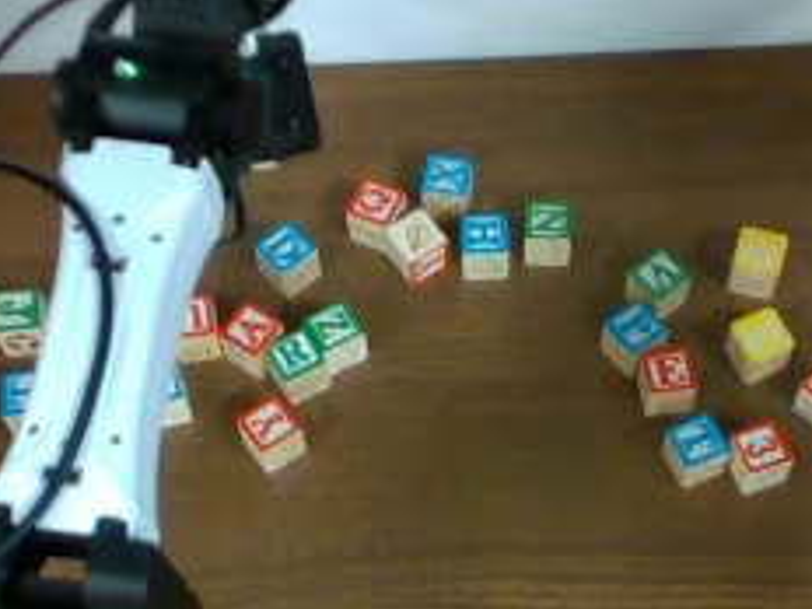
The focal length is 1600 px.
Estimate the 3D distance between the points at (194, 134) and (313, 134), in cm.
20.3
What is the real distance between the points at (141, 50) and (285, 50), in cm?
18.1
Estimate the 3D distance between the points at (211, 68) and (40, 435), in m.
0.18
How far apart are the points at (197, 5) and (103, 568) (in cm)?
28.4
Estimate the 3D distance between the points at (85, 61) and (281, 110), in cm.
19.1
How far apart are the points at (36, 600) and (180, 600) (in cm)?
6.6
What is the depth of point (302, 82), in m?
0.88
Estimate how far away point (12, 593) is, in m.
0.70
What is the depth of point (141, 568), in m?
0.63
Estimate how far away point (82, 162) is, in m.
0.69
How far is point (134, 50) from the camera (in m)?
0.70
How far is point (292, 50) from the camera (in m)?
0.87
